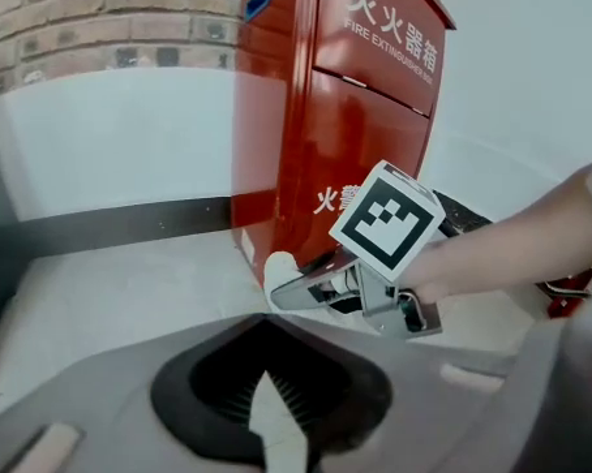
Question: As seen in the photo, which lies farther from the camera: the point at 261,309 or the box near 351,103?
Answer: point at 261,309

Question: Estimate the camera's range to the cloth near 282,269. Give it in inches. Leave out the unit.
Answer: 9.3

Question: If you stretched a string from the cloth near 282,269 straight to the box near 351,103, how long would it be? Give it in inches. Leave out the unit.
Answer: 8.3

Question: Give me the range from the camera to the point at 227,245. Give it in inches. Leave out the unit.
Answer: 15.8

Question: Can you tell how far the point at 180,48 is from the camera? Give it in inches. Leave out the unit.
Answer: 8.9

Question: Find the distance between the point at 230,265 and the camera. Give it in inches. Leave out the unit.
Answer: 14.3

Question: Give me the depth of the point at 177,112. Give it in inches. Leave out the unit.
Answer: 11.0

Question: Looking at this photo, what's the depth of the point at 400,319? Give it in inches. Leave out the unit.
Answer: 6.9

